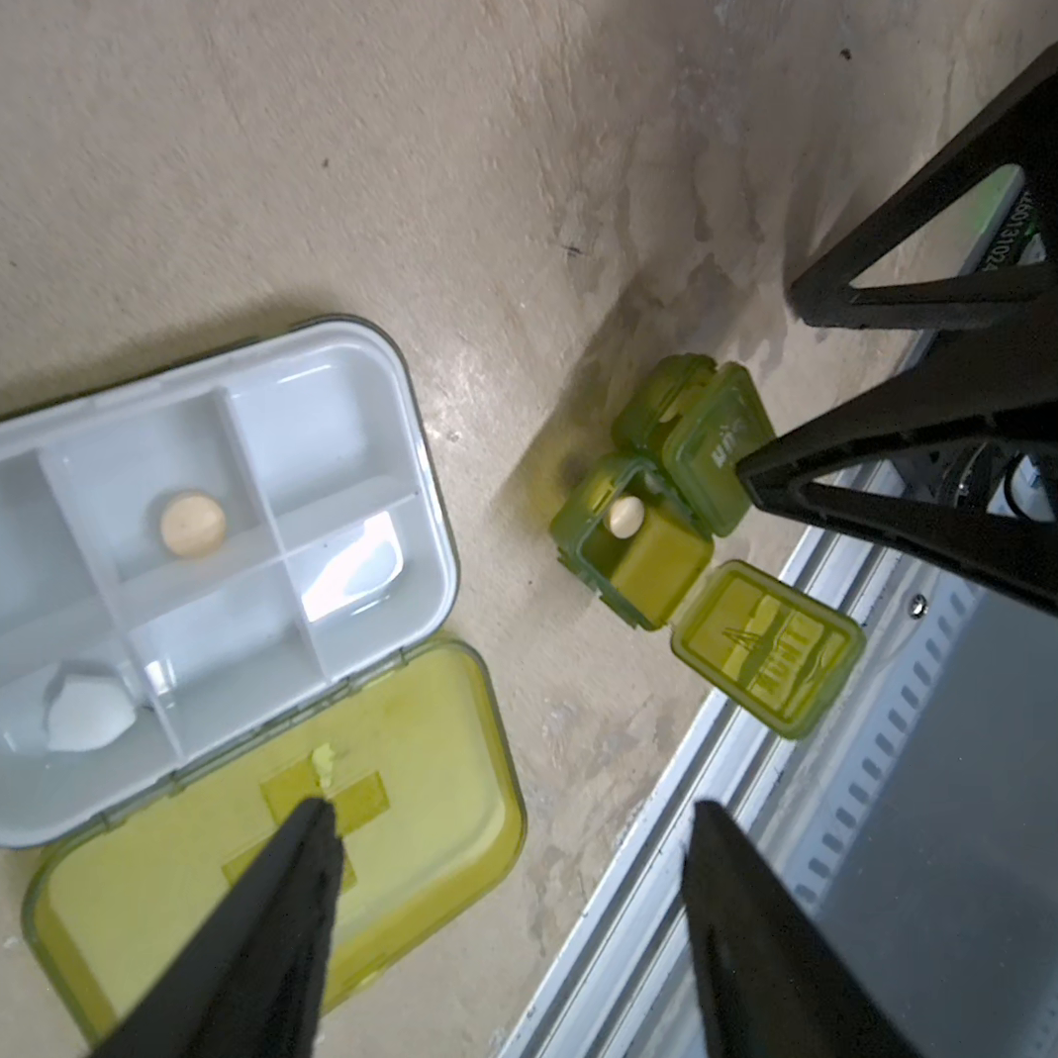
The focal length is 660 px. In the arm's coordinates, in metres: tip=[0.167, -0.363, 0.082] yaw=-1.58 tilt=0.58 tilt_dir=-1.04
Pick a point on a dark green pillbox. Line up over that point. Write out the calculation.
Dark green pillbox: pixel (638, 541)
Spot straight below the gripper: (388, 661)
Gap right in the image ≈ 0.066 m
Gap up in the image ≈ 0.017 m
Image right, in the arm's axes = (cos(yaw), sin(yaw)) = (cos(-1.58), sin(-1.58)) = (-0.009, -1.000)
Image up, in the arm's axes = (-sin(yaw), cos(yaw)) = (1.000, -0.009)
Move = gap right × image right + gap up × image up = 0.066 × (-0.009, -1.000) + 0.017 × (1.000, -0.009) = (0.016, -0.066) m
Goal = tip + move = (0.167, -0.363) + (0.016, -0.066) = (0.183, -0.429) m
Distance to move = √(0.016² + (-0.066)²) = 0.068 m
Already lined up (within 0.02 m)? 0.068 ≥ 0.02, so no
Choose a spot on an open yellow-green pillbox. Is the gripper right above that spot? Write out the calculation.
Open yellow-green pillbox: pixel (136, 582)
Spot straight below the gripper: (388, 661)
Gap right in the image ≈ -0.046 m
Gap up in the image ≈ 0.025 m
Image right, in the arm's axes = (cos(yaw), sin(yaw)) = (cos(-1.58), sin(-1.58)) = (-0.009, -1.000)
Image up, in the arm's axes = (-sin(yaw), cos(yaw)) = (1.000, -0.009)
Move = gap right × image right + gap up × image up = -0.046 × (-0.009, -1.000) + 0.025 × (1.000, -0.009) = (0.025, 0.046) m
Goal = tip + move = (0.167, -0.363) + (0.025, 0.046) = (0.192, -0.317) m
Distance to move = √(0.025² + 0.046²) = 0.052 m
Lined up (within 0.02 m)? 0.052 ≥ 0.02, so no
